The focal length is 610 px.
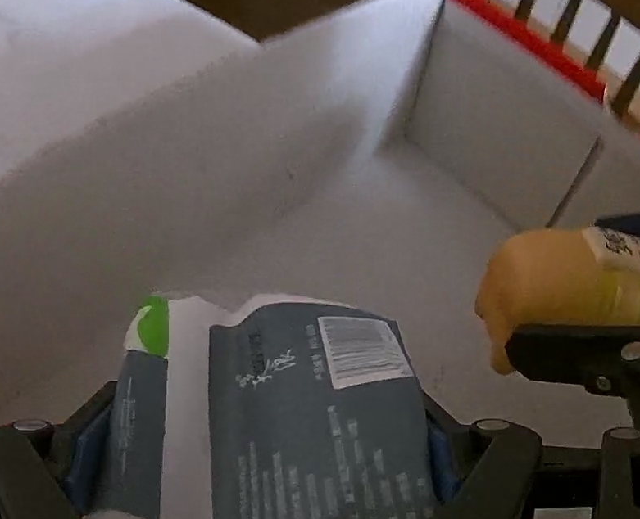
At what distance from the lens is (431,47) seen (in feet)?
0.992

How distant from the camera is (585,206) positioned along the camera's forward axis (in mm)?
282

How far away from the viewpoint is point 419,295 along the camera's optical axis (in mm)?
294

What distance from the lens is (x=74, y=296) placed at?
0.221 metres

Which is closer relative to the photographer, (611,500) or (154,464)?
(611,500)

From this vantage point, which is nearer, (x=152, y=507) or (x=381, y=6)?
(x=152, y=507)

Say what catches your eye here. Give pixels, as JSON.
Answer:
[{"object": "blue-grey packet", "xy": [276, 431]}]

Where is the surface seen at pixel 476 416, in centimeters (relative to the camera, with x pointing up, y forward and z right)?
(-6.9, 25.9, 7.0)

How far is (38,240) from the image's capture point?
0.617 feet

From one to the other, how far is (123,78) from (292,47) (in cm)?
17.8

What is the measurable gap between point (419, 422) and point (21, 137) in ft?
0.973

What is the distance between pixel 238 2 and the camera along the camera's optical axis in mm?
1776

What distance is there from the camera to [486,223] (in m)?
0.326

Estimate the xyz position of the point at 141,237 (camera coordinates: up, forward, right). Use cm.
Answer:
(0.8, 23.1, -6.9)

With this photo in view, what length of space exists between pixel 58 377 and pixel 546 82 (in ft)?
0.831

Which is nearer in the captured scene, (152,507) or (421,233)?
(152,507)

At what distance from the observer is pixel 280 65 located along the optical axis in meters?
0.227

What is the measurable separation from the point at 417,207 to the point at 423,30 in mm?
93
